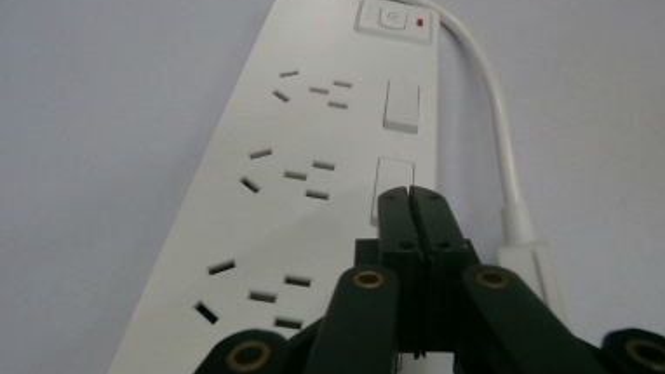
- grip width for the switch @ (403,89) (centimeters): 1.3
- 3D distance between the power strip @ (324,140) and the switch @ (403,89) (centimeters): 4.5
